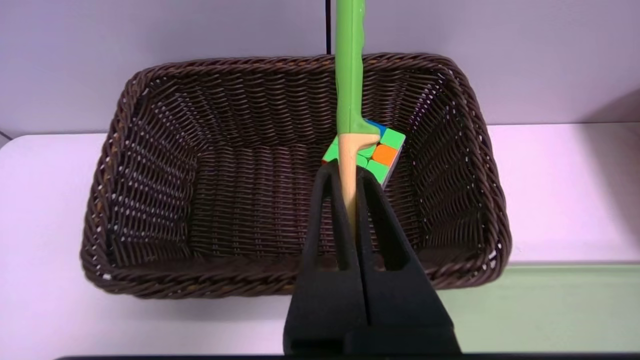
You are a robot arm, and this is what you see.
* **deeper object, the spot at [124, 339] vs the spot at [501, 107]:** the spot at [501, 107]
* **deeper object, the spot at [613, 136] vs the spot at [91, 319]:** the spot at [613, 136]
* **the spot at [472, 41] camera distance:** 0.278m
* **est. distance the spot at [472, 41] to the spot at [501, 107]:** 0.110m
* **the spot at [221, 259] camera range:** 0.280m
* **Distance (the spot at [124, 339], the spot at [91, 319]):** 0.039m
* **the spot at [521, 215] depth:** 0.326m
